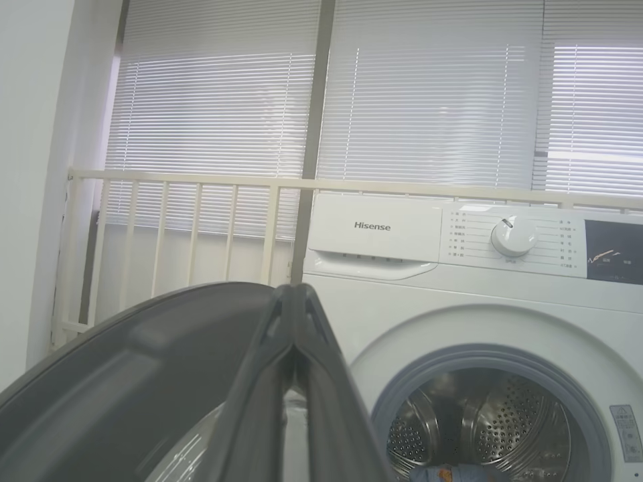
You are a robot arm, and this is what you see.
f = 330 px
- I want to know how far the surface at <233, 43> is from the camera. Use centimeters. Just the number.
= 150
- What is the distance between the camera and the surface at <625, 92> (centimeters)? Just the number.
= 118
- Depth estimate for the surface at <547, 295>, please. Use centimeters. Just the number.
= 44
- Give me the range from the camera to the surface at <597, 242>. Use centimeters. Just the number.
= 44
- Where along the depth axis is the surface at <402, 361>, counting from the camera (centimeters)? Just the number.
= 49
